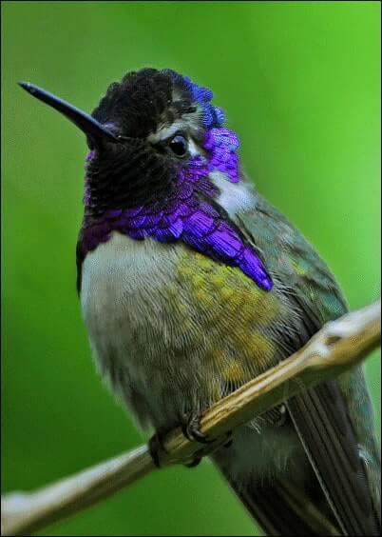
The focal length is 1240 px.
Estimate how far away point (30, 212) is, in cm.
17.2
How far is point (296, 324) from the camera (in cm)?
16.4
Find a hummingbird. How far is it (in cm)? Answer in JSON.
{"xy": [214, 304], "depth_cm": 16.4}
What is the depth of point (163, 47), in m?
0.163
